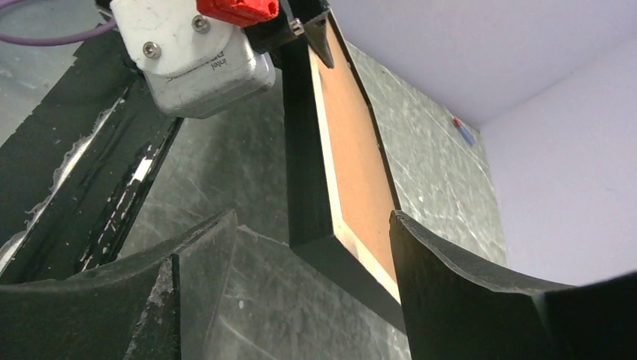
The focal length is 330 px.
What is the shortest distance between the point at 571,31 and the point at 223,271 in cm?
85.9

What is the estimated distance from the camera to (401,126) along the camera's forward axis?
0.698 metres

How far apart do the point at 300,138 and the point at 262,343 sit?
0.280 metres

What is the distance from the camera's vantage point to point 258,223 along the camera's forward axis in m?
0.413

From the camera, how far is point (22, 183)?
29.2 cm

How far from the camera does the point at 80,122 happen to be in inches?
13.40

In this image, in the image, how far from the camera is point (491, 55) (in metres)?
0.746

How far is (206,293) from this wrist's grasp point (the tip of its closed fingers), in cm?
5.5

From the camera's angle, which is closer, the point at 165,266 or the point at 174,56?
the point at 165,266

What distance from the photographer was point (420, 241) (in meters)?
0.104

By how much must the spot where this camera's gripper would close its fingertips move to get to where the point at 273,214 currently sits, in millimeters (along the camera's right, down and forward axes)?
(-62, 28, 282)

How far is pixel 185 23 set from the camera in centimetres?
10.6

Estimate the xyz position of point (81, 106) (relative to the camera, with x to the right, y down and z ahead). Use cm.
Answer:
(-26.2, -7.7, 34.8)

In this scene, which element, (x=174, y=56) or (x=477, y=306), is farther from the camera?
(x=174, y=56)

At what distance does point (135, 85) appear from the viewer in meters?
0.394

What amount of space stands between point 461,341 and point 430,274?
0.92 inches

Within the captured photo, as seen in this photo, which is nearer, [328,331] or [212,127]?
[328,331]

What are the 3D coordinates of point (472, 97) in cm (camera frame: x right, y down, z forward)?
(38.7, -21.3, 84.9)

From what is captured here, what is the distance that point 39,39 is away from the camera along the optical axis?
1.099 ft

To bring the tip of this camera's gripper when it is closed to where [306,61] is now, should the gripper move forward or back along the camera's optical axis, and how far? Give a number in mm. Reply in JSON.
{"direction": "forward", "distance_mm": 52}

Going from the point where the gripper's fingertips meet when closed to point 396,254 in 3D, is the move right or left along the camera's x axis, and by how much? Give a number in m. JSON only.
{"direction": "right", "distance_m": 0.036}

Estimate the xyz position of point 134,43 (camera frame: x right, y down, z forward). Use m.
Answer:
(-0.065, -0.046, 0.110)

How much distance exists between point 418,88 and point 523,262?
0.478m

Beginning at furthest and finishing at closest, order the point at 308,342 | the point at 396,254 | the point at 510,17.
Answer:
1. the point at 510,17
2. the point at 308,342
3. the point at 396,254

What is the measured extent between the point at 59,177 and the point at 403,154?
1.782 ft

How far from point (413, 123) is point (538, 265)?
391mm

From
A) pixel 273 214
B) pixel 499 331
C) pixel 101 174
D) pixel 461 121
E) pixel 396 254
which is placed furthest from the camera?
pixel 461 121
